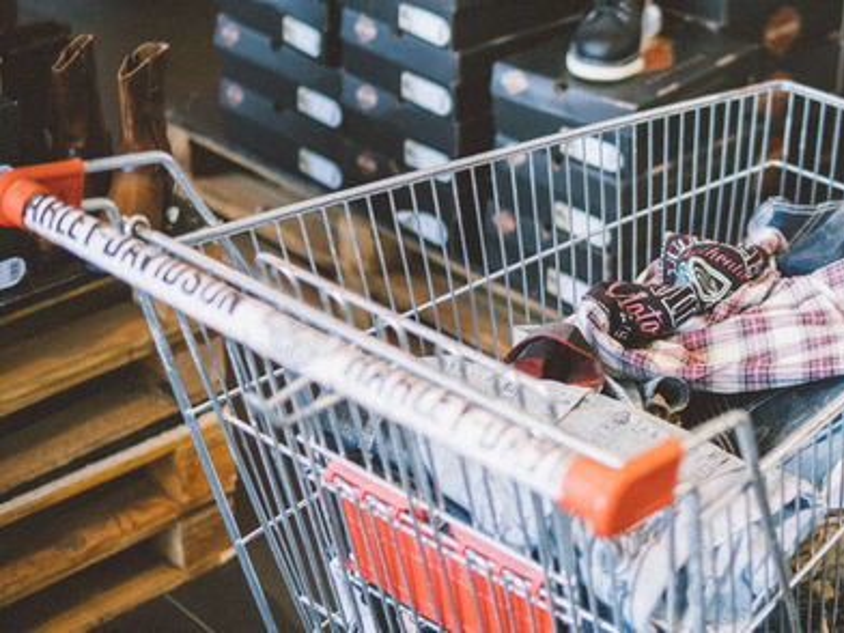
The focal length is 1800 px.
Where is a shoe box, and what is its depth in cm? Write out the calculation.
Location: (586, 102)
Endpoints: (494, 106), (756, 57)
Span in the image = √((756 - 494)² + (106 - 57)²) = 267 px
Real span ≈ 35.0 cm
Distance = focal length · real span / span in the image = 1800 · 35.0 / 267 = 236.0 cm
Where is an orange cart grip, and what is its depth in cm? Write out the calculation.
Location: (623, 487)
Endpoints: (565, 509), (681, 461)
Span in the image = √((681 - 565)² + (509 - 461)²) = 126 px
Real span ≈ 9.3 cm
Distance = focal length · real span / span in the image = 1800 · 9.3 / 126 = 132.9 cm
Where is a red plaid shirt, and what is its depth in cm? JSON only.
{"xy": [752, 336], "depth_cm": 184.5}
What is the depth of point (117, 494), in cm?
216.7
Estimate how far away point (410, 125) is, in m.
2.522
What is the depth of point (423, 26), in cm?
240.9
